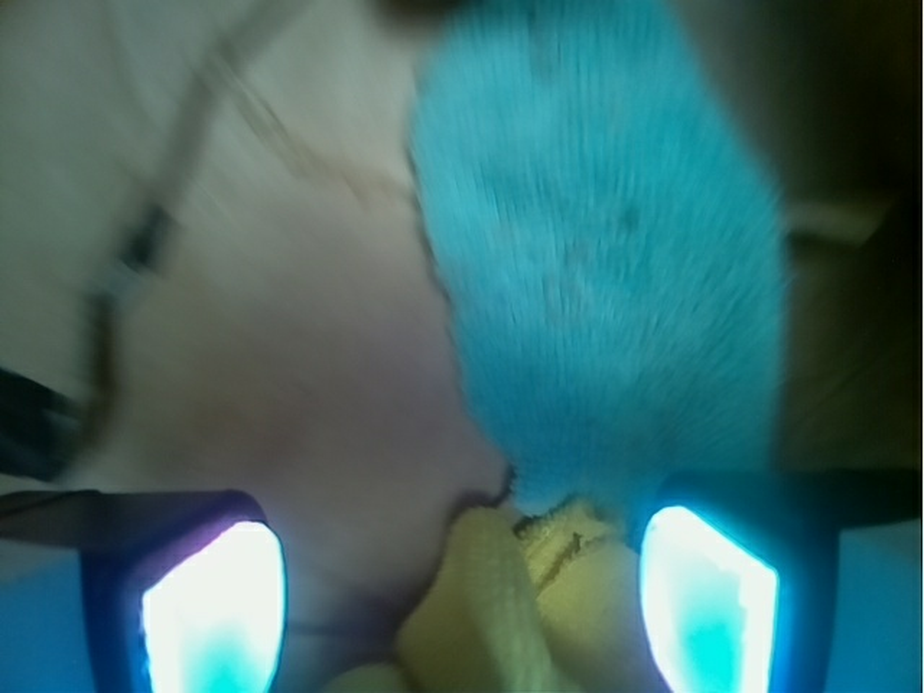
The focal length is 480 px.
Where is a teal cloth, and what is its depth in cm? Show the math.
Pixel: (607, 246)
Edge pixels: (441, 280), (774, 198)
Size in pixels = √((774 - 441)² + (280 - 198)²) = 343 px
True size ≈ 7.4 cm
Distance from the camera = focal length · true size / size in pixels = 480 · 7.4 / 343 = 10.4 cm
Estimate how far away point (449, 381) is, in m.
0.11
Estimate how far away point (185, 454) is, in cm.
10.7
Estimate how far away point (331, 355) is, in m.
0.10
